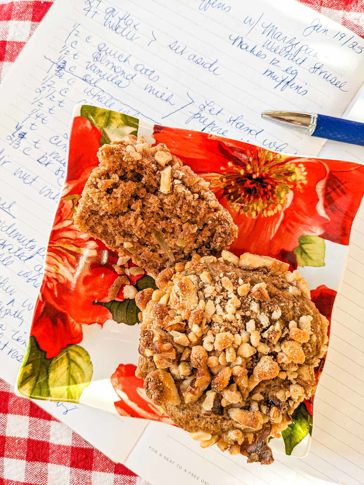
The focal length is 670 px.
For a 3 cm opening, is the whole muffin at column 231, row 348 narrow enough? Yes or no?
No

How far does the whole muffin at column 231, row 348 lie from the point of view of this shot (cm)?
25.2 cm

